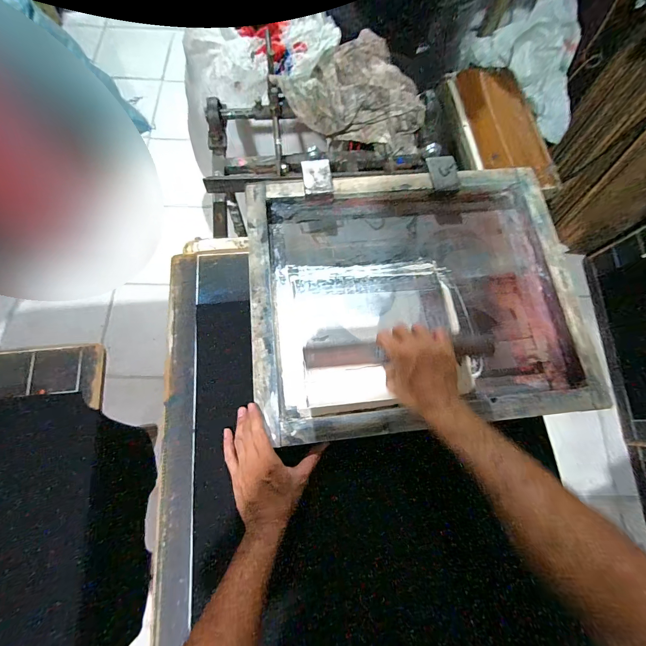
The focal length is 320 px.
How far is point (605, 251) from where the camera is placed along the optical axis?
1.370m

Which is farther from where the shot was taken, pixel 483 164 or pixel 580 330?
pixel 483 164

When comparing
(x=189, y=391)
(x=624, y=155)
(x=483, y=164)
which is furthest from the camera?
(x=624, y=155)

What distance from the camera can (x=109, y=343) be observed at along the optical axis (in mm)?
1338

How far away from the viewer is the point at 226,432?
492 mm

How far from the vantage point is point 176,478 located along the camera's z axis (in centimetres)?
47.5

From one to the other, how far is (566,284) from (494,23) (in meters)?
1.177

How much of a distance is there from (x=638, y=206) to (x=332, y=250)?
4.282 ft

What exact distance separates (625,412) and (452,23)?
1.513 m

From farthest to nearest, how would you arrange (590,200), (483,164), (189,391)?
(590,200) → (483,164) → (189,391)

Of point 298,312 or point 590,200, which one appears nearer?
point 298,312

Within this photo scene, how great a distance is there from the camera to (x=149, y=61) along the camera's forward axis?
5.739 ft

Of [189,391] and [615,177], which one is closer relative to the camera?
[189,391]

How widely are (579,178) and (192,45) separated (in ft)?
4.928

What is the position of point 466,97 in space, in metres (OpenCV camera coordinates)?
(0.438, -0.690, 0.972)

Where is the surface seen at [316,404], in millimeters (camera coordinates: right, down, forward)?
(-10, 133, 520)

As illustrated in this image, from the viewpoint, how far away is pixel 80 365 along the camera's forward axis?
2.322ft

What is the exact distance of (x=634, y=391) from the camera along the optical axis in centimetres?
121.7

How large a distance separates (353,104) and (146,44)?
6.145ft

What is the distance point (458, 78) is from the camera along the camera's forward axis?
99.2cm

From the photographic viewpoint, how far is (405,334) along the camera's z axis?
43.7 centimetres

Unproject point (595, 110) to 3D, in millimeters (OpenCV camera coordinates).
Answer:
(960, -750, 1122)

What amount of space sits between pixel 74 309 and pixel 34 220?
400mm
